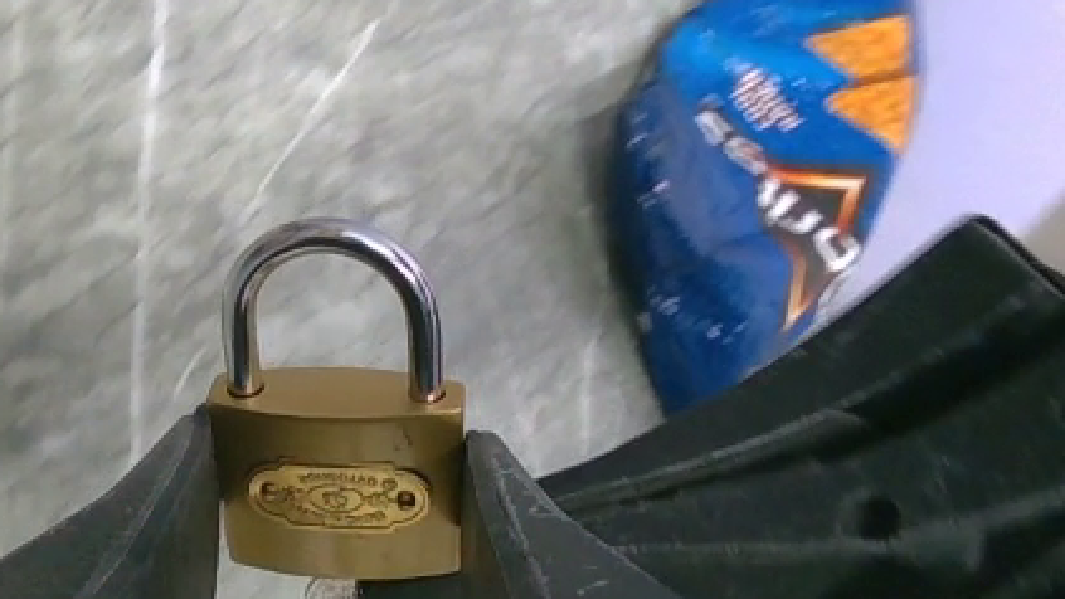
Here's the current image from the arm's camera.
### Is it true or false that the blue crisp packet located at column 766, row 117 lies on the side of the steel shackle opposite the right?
false

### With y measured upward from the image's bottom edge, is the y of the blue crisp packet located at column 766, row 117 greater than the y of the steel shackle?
yes

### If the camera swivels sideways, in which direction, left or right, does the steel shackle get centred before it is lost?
left

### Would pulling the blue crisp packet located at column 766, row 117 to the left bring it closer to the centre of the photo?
yes

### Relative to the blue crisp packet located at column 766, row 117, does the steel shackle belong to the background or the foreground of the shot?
the foreground

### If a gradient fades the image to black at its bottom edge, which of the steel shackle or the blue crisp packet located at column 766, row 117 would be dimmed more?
the steel shackle

